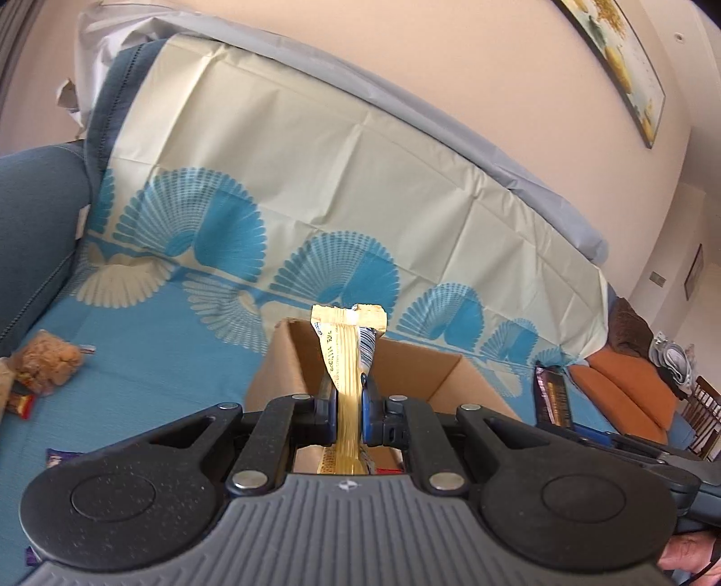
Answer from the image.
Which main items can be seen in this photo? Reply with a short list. Sofa, cardboard box, snack packets, cushions, framed picture, chair
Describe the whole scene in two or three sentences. A black gripper is in front of a sofa draped with a cream and blue cover patterned with shell-like fans. An open cardboard box and several packets are on the sofa, with orange and brown cushions towards the far end. A framed picture hangs on the pale wall above.
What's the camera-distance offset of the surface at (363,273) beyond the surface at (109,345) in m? 0.335 meters
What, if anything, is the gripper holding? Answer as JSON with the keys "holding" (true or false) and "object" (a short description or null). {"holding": true, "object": "narrow yellow packet"}
